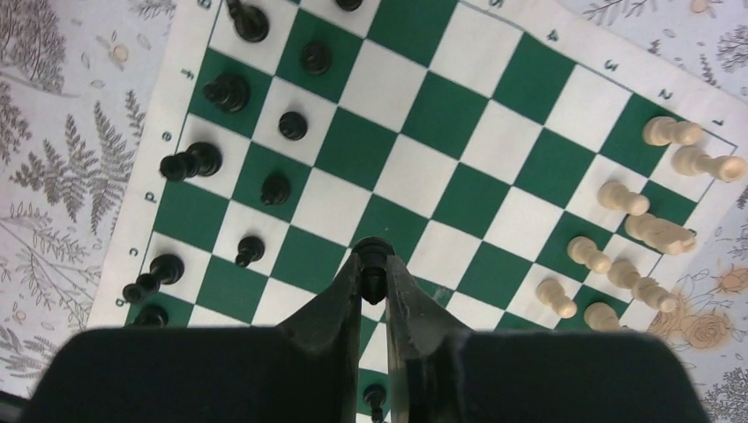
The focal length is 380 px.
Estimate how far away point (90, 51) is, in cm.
19.8
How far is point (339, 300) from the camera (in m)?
0.097
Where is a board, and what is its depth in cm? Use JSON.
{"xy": [482, 103], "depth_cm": 20.9}
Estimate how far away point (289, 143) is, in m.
0.213
